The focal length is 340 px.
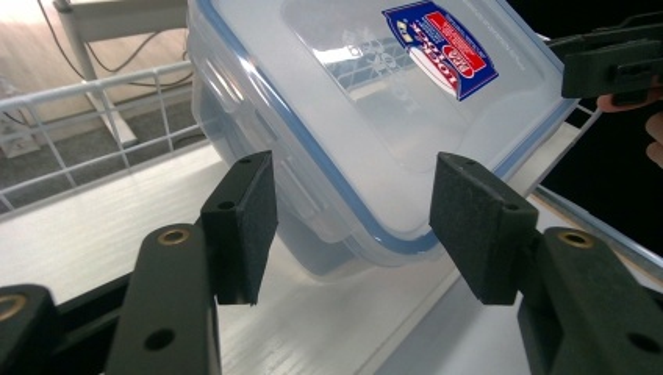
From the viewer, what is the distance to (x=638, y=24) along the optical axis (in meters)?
0.23

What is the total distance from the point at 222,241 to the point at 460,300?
372 millimetres

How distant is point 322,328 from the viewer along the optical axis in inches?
12.74

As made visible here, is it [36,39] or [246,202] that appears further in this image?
[36,39]

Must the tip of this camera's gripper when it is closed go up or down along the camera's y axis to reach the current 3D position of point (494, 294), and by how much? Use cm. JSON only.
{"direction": "down", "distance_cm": 2.0}

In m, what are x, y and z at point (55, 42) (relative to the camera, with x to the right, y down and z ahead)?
(-1.224, -0.643, 1.499)

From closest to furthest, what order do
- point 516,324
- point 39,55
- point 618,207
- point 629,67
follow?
point 629,67
point 516,324
point 618,207
point 39,55

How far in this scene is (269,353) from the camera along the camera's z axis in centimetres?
30.1

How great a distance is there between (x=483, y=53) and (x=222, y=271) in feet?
0.68

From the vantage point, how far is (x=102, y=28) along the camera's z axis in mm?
1294

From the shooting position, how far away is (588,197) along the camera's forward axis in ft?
4.46

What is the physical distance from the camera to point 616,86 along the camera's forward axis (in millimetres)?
178

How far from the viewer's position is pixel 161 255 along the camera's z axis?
2.71 inches

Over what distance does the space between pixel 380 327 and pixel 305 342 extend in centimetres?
7.6

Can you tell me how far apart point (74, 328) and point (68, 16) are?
60.89 inches

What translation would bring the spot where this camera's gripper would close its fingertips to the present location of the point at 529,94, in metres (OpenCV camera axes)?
(0.112, -0.064, 0.095)

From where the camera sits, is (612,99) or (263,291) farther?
(263,291)

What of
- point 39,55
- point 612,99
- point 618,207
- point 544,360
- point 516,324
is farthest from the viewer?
point 39,55

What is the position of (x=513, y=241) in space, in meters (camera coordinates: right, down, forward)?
(0.042, 0.013, 0.078)

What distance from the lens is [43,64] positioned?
1.42m

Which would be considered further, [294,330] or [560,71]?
[294,330]

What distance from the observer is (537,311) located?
7.2 cm

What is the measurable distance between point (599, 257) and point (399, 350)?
12.15 inches

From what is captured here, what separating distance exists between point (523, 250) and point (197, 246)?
7.2cm

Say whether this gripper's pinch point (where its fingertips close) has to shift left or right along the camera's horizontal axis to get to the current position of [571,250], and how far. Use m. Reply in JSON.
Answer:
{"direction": "right", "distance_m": 0.038}

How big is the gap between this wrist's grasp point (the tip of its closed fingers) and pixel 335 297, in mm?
259

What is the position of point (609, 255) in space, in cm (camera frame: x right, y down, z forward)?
(5.5, 1.4, 6.7)
